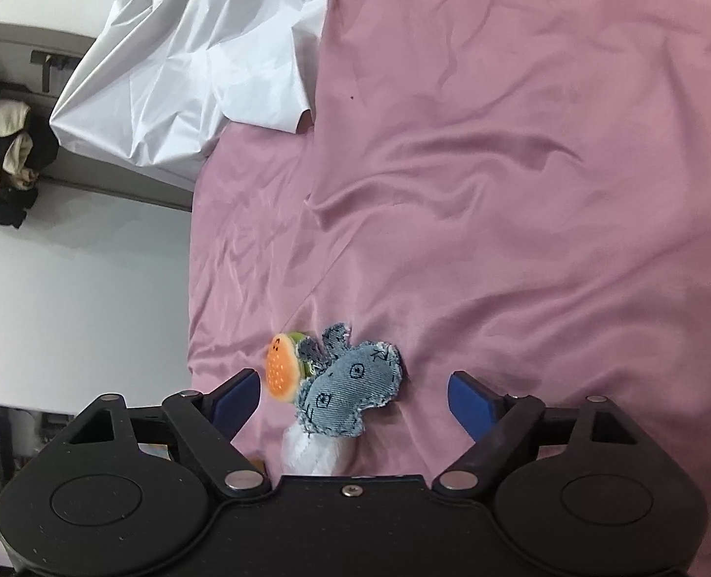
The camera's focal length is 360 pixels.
The straight-line distance between the burger plush at (281, 366) and pixel (488, 65) is 0.220 m.
A straight line from pixel (76, 395) to the denim toy at (350, 388) would be 1.332 m long.
Of the two, pixel (488, 65) and the burger plush at (281, 366), the farther is the burger plush at (281, 366).
